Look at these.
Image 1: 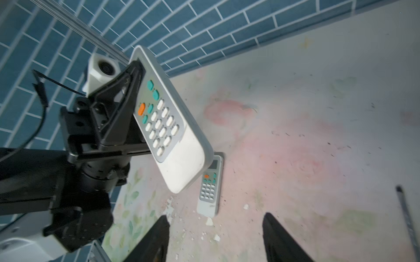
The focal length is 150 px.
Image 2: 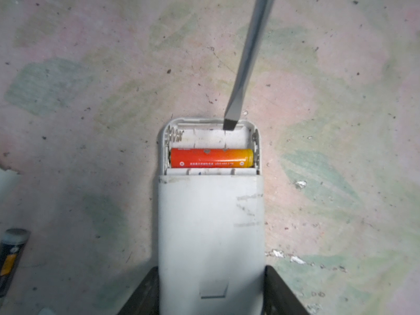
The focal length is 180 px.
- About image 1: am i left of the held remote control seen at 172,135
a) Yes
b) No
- b
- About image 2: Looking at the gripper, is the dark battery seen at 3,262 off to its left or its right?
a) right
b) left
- b
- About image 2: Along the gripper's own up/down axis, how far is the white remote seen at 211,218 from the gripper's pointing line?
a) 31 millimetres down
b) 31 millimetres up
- b
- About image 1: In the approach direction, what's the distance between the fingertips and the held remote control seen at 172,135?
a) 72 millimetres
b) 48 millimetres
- b
